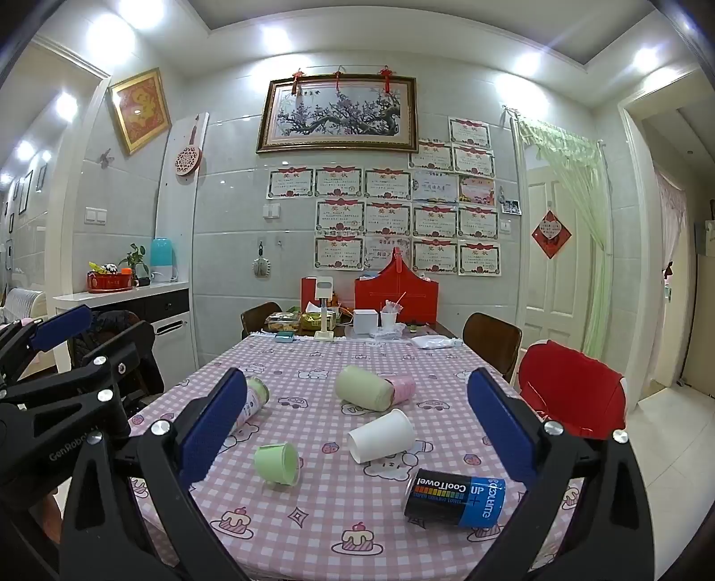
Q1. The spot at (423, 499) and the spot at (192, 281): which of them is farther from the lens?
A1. The spot at (192, 281).

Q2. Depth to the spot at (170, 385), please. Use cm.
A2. ~130 cm.

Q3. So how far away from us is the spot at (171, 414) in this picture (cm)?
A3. ~42 cm.

